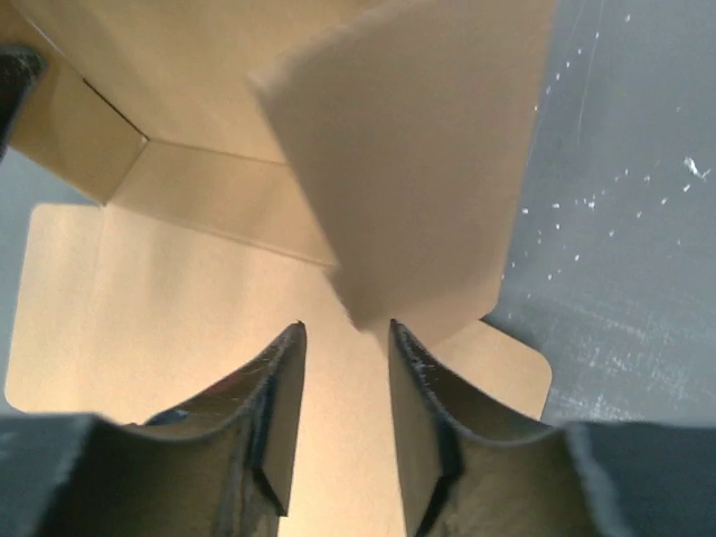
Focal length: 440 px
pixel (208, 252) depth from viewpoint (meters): 0.299
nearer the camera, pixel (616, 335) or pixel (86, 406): pixel (616, 335)
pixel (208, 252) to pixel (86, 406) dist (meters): 0.153
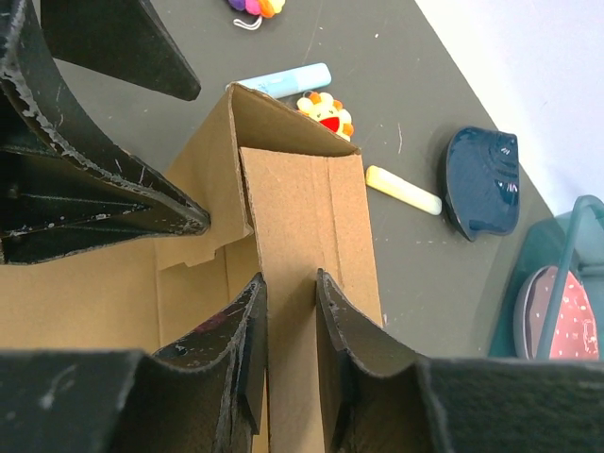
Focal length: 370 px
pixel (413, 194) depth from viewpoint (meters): 0.437
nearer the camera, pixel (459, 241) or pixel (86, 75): pixel (86, 75)
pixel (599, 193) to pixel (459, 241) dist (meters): 0.315
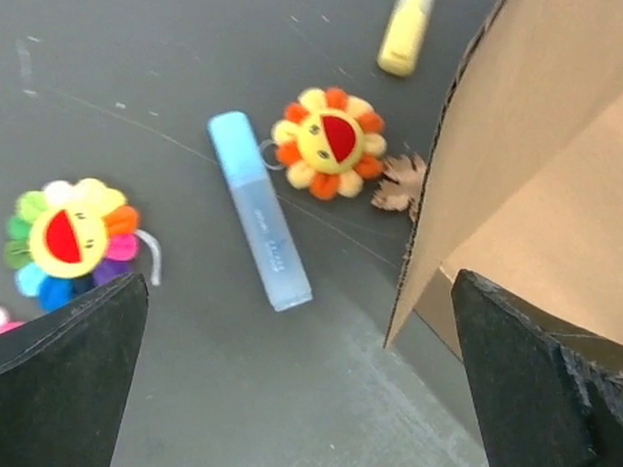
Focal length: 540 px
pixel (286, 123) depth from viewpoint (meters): 0.312
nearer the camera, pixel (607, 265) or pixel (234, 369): pixel (234, 369)
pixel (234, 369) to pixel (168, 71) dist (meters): 0.186
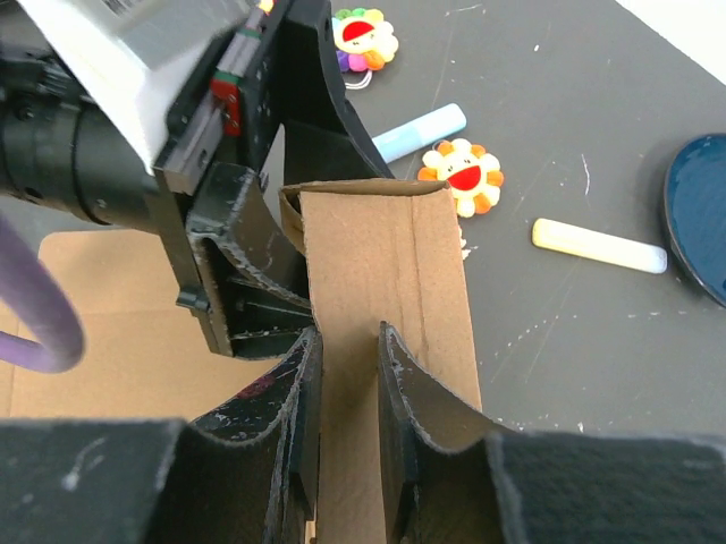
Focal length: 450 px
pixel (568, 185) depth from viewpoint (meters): 0.391
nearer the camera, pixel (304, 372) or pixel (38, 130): pixel (304, 372)
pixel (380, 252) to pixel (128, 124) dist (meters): 0.085
